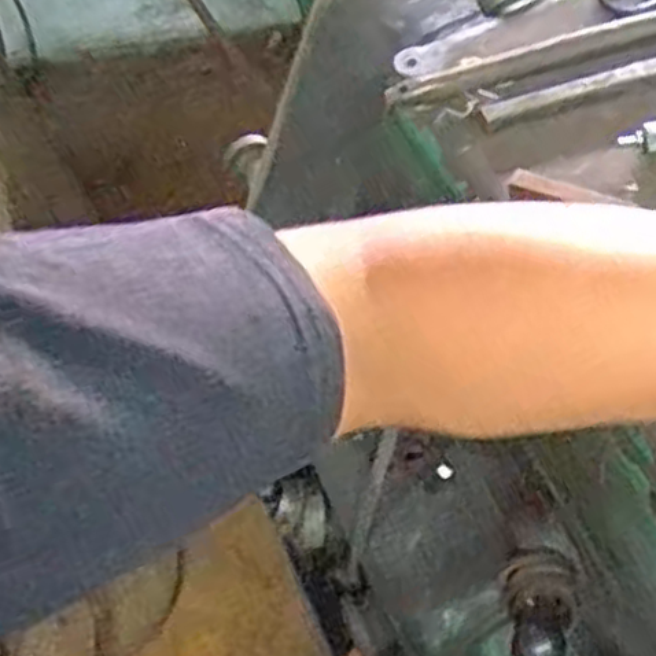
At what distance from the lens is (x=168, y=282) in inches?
11.37

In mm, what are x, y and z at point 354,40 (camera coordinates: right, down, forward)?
(22, -219, 718)

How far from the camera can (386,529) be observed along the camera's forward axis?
0.81 meters

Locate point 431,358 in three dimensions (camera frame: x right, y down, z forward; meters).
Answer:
(0.036, 0.010, 0.321)

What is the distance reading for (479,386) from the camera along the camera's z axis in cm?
32.7

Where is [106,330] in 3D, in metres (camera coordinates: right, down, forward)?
(-0.056, 0.000, 0.265)

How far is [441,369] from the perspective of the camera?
1.062ft

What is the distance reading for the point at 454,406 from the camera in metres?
0.34

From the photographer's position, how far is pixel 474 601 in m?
0.76

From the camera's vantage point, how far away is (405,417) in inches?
13.63

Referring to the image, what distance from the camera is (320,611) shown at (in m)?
0.97

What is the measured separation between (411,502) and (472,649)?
0.12 metres

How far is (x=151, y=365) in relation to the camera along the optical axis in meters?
0.27
